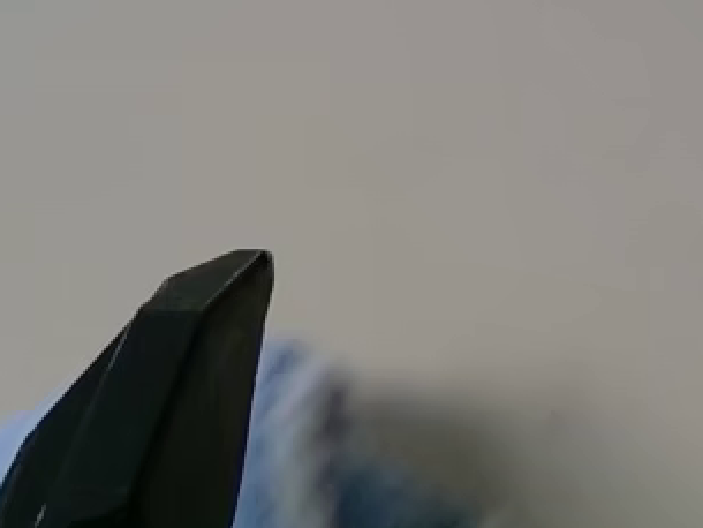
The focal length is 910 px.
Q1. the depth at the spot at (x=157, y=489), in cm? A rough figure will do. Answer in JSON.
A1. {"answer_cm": 8}

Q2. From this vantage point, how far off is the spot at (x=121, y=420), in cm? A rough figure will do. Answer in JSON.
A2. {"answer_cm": 8}

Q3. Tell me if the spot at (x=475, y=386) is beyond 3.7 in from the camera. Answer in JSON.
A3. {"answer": true}

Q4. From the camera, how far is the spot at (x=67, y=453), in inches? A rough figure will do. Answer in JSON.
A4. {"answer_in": 3}

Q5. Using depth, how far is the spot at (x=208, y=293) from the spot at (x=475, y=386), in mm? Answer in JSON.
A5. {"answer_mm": 86}

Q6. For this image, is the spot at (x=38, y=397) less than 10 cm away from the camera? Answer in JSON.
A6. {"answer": false}

